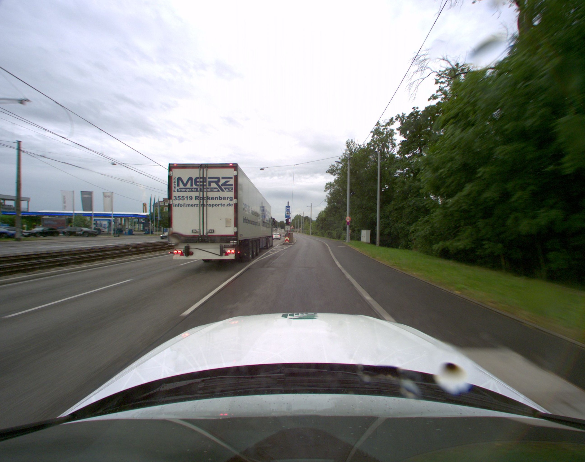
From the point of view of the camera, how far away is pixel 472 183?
25.7 ft

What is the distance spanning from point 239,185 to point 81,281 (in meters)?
5.86

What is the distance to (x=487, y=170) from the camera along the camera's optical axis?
7.01 m

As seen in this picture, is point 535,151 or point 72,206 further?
point 72,206

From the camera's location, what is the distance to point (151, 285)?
644 centimetres

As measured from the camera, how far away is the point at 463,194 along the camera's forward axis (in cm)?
774

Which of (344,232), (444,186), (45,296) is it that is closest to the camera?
(45,296)

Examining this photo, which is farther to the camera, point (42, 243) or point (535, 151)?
point (42, 243)

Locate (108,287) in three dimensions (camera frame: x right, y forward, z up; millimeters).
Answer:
(-5405, 6283, -1622)

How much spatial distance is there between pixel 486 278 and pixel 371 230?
27168mm

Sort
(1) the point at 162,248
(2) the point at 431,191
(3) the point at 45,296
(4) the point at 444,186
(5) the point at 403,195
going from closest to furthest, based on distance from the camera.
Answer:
(3) the point at 45,296, (4) the point at 444,186, (2) the point at 431,191, (1) the point at 162,248, (5) the point at 403,195

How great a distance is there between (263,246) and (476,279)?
14.4 metres

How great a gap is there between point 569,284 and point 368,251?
866 centimetres

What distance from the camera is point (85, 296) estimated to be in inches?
208

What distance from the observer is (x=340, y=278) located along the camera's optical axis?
23.5ft

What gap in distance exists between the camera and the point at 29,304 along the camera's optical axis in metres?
4.76

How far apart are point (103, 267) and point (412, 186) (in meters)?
25.4

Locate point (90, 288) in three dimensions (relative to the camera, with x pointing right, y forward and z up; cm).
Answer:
(-562, 597, -160)

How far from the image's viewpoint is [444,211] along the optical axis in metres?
9.93

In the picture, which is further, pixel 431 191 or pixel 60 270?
pixel 431 191

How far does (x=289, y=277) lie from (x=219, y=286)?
224cm

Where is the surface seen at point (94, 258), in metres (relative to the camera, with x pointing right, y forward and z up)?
(-11.39, 12.29, -1.60)

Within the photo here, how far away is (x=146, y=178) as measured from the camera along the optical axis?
7399 mm
